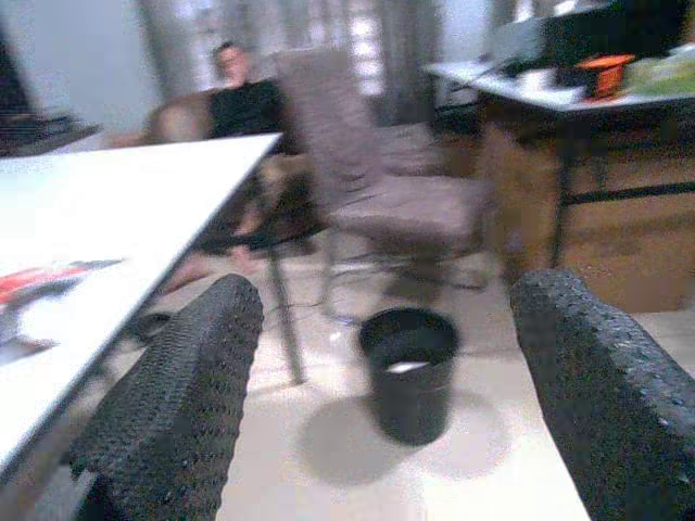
Q1. I need to know which is nearer the camera, the point at x=547, y=354 or the point at x=70, y=372. Answer in a sentence.
A1. The point at x=547, y=354 is closer.

Q2. I need to know which is nearer the camera, the point at x=15, y=353 or the point at x=589, y=443. Answer in a sentence.
A2. The point at x=589, y=443 is closer.

Q3. Guess how far the point at x=567, y=350 is from the lens. Roughly is fine. Tell me briefly.
A3. Estimated at 77 mm.

Q4. What's the straight distance from the point at x=202, y=381 over to the point at x=70, y=372? Roughly is fine. Answer in a sentence.
A4. I get 313 mm.

